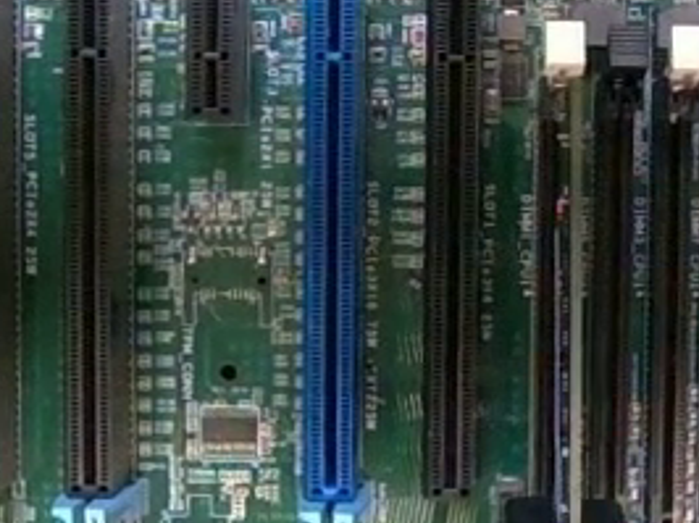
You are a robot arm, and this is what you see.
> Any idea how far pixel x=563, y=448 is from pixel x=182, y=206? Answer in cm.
8.0
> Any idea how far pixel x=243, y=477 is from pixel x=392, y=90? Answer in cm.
7.4
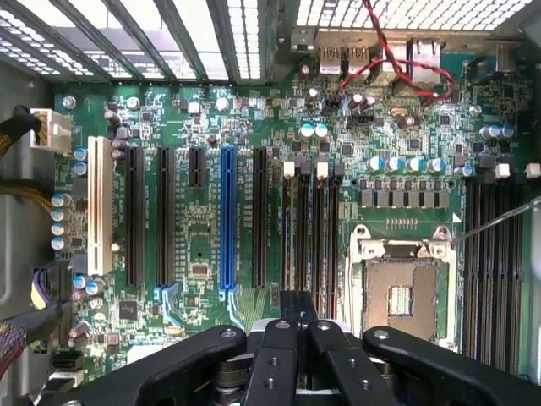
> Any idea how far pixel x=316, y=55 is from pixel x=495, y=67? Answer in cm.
10.9
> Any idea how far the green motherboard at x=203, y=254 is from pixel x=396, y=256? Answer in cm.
12.9
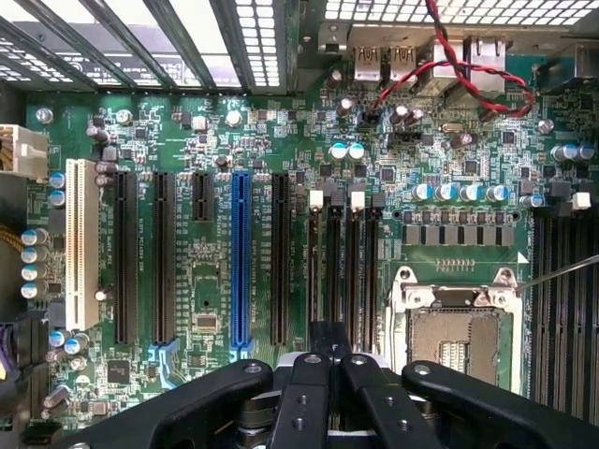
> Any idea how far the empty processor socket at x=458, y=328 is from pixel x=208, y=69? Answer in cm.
18.5
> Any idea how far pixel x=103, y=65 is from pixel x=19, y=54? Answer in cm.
3.1
